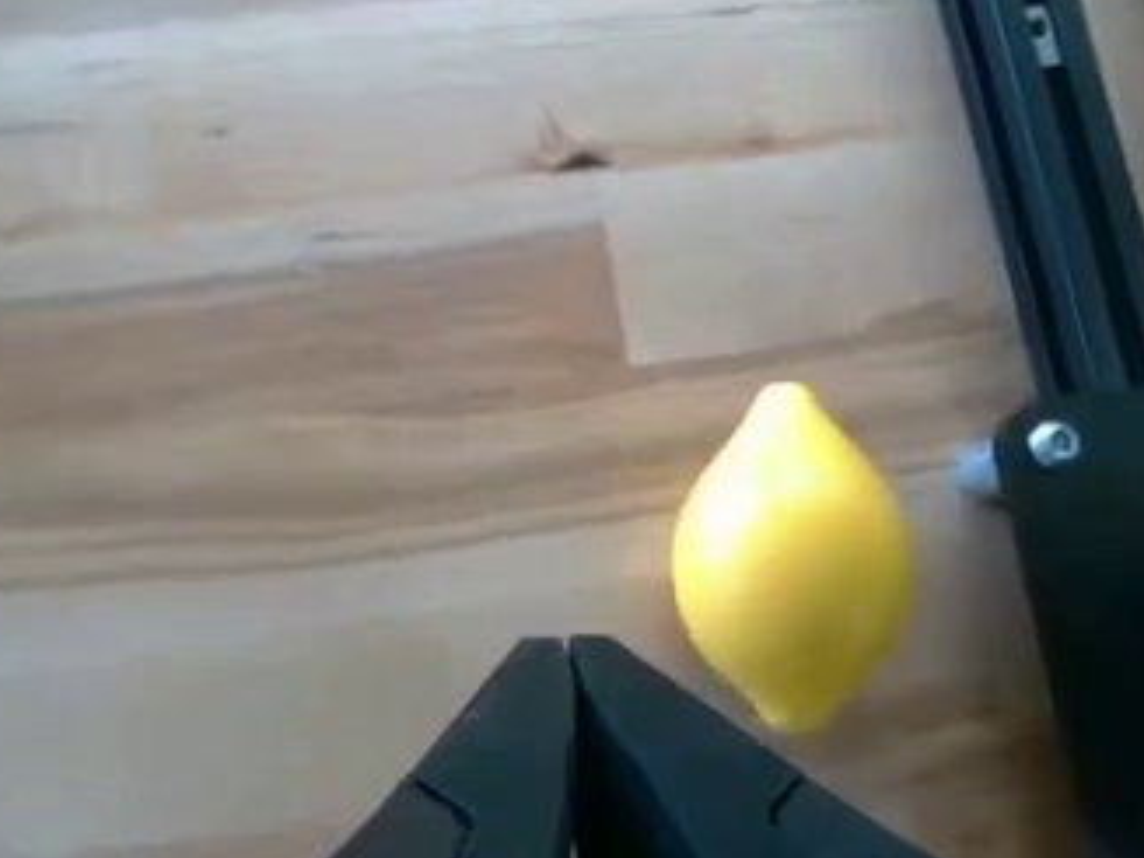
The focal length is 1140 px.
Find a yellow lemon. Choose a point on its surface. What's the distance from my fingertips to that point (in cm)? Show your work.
Where the fingertips would meet: at (582, 673), depth ≈ 10.9 cm
Yellow lemon: at (792, 551), depth ≈ 19.9 cm
Ahead = object depth - fingertip depth = 19.9 - 10.9 = 9.0 cm
Right of the fingertips ≈ 4.6 cm
Down from the fingertips ≈ -0.6 cm
Total distance = √(ahead² + right² + down²) = √(9.0² + 4.6² + (-0.6)²) = 10.1 cm
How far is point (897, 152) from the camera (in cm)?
25.6
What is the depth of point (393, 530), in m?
0.230
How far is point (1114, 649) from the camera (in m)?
0.212
